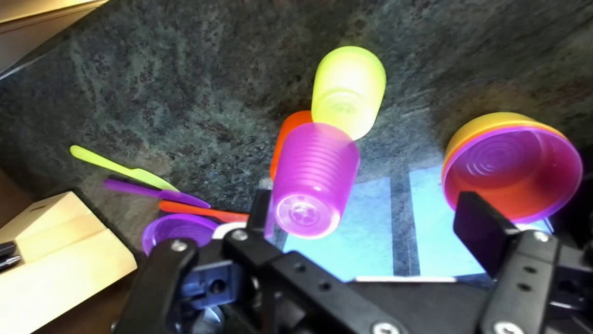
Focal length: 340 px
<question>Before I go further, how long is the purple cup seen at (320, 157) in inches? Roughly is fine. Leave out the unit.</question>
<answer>4</answer>
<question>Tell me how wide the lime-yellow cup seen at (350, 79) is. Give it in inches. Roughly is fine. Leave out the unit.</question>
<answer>3</answer>
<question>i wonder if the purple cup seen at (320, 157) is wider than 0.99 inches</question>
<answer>yes</answer>
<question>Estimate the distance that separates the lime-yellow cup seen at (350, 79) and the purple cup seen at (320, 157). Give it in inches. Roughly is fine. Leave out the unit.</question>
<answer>3</answer>
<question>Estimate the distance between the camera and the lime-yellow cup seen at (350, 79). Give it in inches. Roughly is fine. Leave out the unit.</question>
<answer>12</answer>
